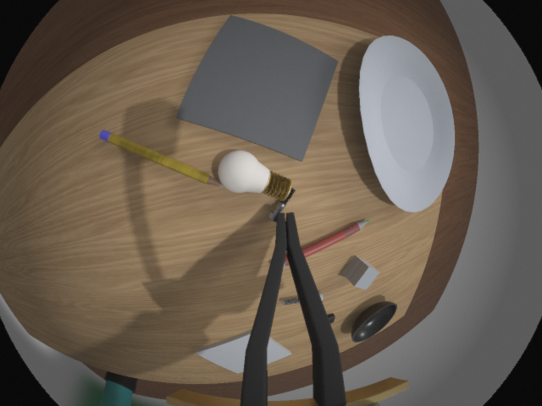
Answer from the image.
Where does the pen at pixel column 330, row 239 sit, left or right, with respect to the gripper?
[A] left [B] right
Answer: B
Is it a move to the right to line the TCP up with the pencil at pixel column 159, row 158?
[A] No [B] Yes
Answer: A
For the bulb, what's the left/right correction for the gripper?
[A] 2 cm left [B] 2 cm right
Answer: A
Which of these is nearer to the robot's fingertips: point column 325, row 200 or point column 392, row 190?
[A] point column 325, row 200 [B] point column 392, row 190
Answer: A
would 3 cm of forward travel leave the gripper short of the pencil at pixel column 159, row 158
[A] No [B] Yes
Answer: A
